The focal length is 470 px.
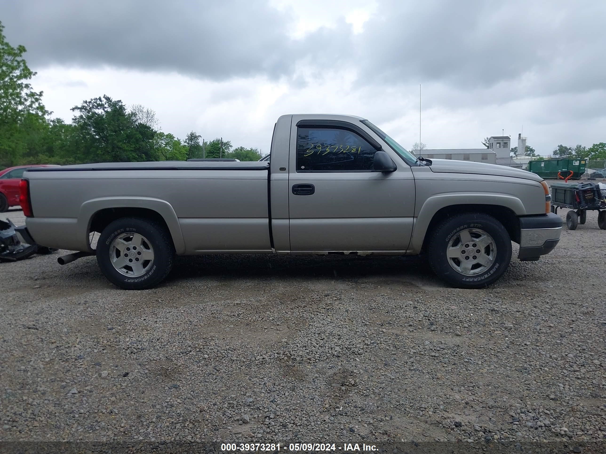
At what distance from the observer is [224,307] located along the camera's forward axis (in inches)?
180

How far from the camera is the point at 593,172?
4338 centimetres

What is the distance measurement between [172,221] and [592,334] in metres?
4.09

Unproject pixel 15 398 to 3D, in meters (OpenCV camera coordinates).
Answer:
(-1.80, 1.08, 2.97)

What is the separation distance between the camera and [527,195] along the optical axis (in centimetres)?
508

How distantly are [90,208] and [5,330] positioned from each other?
1.56 meters

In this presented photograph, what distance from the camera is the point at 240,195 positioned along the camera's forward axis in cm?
507

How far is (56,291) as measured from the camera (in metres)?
5.32

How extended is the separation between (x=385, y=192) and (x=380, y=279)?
1060 millimetres

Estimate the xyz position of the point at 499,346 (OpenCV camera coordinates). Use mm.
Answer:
(1508, 915, 3625)

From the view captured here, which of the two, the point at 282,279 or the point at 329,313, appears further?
the point at 282,279

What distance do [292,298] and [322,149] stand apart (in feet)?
5.39

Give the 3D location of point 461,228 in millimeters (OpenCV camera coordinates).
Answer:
(1679, 14, 5012)

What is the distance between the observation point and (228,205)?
16.7 ft

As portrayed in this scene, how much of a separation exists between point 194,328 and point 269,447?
5.79 ft

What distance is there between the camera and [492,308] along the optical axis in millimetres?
4422

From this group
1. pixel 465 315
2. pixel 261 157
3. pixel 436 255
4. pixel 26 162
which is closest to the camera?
pixel 465 315

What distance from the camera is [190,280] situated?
5.57 metres

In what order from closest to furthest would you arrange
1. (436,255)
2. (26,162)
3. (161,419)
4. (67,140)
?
(161,419)
(436,255)
(67,140)
(26,162)

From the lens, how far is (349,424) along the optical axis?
8.74 ft

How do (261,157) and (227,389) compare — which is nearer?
(227,389)

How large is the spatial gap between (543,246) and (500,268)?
21.1 inches

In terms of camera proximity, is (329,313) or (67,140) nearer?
(329,313)
